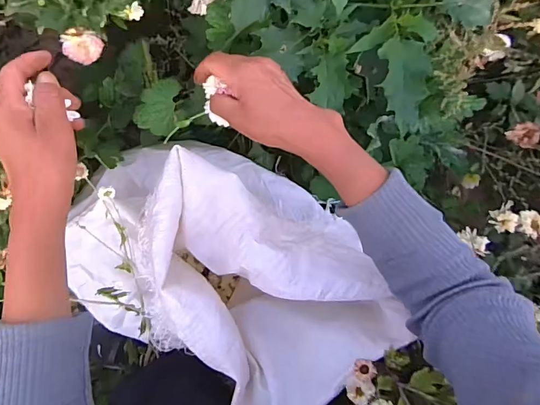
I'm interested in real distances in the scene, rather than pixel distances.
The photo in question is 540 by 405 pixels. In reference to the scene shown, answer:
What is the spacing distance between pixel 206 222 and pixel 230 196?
0.143 ft

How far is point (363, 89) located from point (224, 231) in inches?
11.66

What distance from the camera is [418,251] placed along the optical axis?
36.2 centimetres

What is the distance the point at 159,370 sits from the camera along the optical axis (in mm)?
593

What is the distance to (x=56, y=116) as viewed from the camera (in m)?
0.287

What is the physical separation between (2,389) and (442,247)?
1.162 feet

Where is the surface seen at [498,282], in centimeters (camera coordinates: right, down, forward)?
(18.1, 6.2, 36.6)

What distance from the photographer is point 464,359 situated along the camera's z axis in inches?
12.71

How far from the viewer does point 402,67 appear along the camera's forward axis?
571mm

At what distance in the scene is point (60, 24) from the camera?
367 mm

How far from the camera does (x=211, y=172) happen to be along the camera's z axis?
1.499ft

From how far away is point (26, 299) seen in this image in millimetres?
290

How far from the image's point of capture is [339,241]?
49.3cm

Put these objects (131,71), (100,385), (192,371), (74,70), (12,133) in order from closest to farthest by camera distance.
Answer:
(12,133), (192,371), (131,71), (74,70), (100,385)

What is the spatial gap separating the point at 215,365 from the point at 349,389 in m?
0.137

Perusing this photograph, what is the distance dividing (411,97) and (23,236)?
508mm

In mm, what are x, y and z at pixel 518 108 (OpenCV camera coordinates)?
(366, -144, 652)

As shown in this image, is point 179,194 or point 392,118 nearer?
point 179,194

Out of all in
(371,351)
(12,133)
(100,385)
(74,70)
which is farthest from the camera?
(100,385)

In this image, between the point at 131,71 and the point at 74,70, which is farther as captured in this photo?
the point at 74,70

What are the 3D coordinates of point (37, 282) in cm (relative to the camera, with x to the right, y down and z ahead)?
(-17.3, 5.9, 29.3)

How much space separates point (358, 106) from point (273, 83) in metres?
0.310

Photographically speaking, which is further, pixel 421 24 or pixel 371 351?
pixel 421 24
